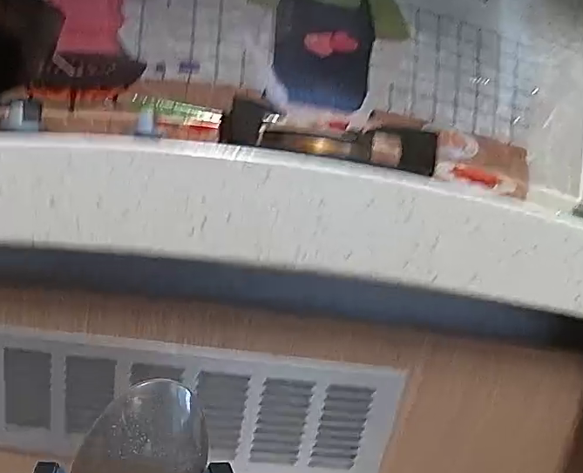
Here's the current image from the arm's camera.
Please tell me the depth of the surface at x=106, y=104 as seen from the camera. Tell me briefly. Depth: 31.4 inches.
Next: the surface at x=369, y=400 or the surface at x=219, y=35, which is closer to the camera? Answer in a sentence. That's the surface at x=369, y=400.
Between the surface at x=403, y=254 and the surface at x=514, y=49, which is further from where the shot was taken? Tell me briefly. the surface at x=514, y=49
Is the surface at x=465, y=153 nearer the camera than the surface at x=394, y=427 is? No
How far are the surface at x=403, y=254 and the surface at x=106, y=104 from each other? Tell me briefly. Estimated: 26.0 inches.
